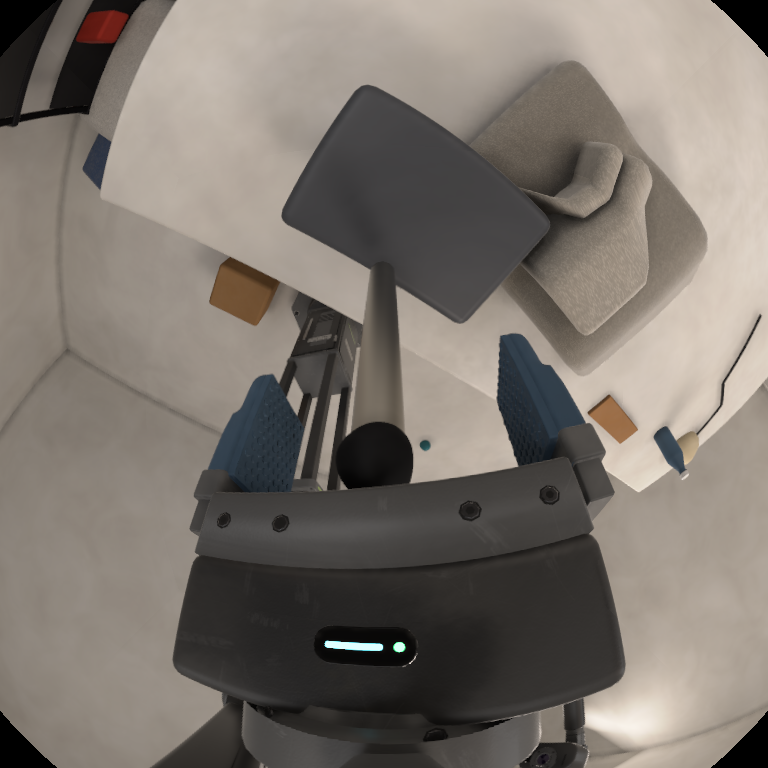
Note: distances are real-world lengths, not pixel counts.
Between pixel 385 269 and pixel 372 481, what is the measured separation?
0.717 feet

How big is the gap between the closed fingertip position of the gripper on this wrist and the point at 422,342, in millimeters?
429

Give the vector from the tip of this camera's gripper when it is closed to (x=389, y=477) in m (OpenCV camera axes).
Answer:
(0.000, 0.035, -0.015)

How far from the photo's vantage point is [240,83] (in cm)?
24.3

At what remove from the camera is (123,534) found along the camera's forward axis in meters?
1.068

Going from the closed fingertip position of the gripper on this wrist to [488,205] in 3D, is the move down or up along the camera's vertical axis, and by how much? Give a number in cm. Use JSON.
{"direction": "up", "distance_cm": 18.7}

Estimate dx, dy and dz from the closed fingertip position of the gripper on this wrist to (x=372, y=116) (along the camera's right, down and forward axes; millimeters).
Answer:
(-13, -253, 76)

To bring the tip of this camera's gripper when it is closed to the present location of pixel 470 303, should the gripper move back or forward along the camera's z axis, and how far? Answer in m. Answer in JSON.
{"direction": "forward", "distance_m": 0.212}

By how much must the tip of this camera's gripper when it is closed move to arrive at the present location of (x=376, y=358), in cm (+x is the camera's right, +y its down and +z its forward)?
(-0.7, -1.6, 3.6)

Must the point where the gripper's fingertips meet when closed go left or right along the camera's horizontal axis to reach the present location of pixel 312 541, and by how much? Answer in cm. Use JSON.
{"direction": "left", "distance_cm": 1.8}

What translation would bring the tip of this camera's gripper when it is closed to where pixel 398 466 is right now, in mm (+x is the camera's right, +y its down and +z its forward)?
(3, 31, -13)

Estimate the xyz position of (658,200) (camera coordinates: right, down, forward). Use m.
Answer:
(0.405, -0.270, 0.256)

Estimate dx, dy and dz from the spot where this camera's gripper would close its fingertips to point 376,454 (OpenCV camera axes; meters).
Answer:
(-0.005, 0.025, -0.016)

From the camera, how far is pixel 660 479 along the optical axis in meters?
1.665

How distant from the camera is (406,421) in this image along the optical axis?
176.6cm

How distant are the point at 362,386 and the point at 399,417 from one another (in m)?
0.027

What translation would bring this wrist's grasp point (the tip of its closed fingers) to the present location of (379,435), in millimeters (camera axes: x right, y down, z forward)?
(-4, 19, -12)

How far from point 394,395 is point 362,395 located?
0.62 inches

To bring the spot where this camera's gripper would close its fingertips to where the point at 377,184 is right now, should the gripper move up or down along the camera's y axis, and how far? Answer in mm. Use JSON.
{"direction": "up", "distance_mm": 199}

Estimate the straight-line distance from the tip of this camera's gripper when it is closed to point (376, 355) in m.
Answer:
0.042
